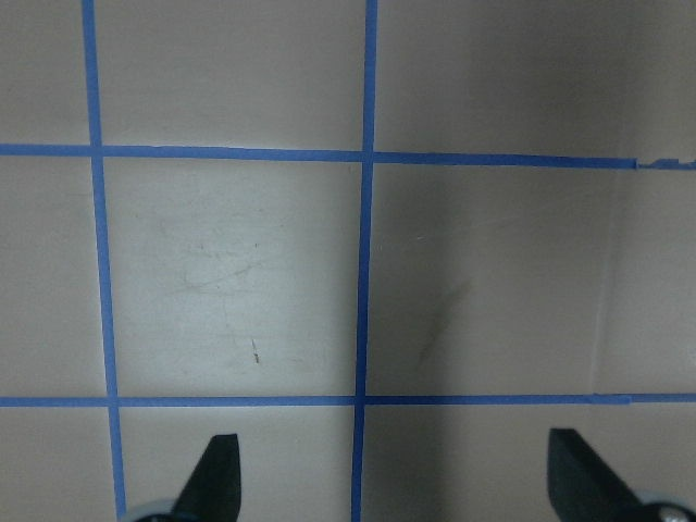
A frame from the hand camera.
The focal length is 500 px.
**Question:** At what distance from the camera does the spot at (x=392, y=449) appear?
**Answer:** 20.6 in

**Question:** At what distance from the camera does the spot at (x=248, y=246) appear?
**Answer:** 18.6 in

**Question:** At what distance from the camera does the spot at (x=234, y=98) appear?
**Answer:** 17.6 in

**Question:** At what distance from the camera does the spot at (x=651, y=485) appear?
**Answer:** 21.6 in

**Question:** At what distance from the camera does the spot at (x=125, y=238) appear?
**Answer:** 18.3 in

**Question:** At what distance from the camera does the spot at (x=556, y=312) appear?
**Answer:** 19.8 in

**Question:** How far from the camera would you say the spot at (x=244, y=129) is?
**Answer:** 17.8 in

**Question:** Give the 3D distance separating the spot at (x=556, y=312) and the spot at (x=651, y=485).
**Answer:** 9.2 in

